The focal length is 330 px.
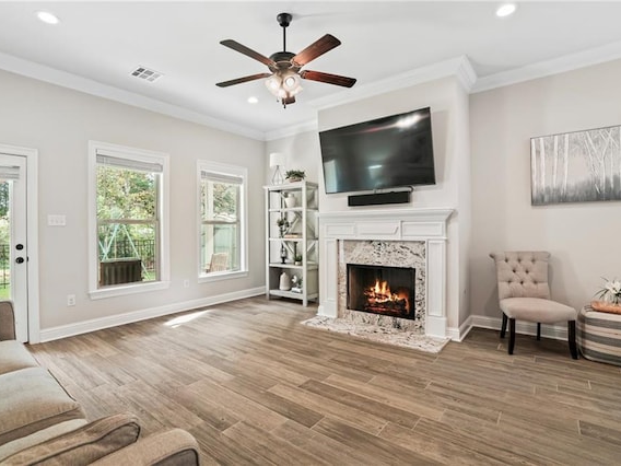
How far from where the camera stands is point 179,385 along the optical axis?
260 cm

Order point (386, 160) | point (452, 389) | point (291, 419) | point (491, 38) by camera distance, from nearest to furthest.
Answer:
point (291, 419)
point (452, 389)
point (491, 38)
point (386, 160)

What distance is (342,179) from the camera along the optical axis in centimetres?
431

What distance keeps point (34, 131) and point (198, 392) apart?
3.35 meters

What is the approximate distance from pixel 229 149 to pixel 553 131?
14.9ft

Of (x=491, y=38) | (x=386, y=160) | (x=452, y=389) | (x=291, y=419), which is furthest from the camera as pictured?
(x=386, y=160)

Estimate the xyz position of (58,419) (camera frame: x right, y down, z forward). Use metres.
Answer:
(-1.03, 0.76, 1.31)

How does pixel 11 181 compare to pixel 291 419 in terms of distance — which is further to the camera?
pixel 11 181

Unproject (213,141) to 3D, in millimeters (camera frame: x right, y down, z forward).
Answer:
(-1604, -1505, 5384)

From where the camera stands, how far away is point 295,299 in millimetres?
5659

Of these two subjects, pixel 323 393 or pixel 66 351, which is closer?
pixel 323 393

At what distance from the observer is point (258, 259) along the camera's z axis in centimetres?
621

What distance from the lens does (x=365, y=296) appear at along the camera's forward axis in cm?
434

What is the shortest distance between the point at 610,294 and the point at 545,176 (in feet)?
4.38

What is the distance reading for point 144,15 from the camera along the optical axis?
8.96 feet

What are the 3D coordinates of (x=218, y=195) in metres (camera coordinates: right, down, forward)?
(-1.60, -0.65, 5.62)

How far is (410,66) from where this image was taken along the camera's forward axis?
3.67 metres

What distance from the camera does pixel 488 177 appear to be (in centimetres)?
405

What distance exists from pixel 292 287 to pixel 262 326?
163 centimetres

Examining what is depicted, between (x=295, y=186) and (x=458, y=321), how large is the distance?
3073 millimetres

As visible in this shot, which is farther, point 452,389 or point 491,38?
point 491,38

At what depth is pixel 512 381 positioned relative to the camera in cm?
267

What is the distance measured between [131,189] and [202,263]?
1551mm
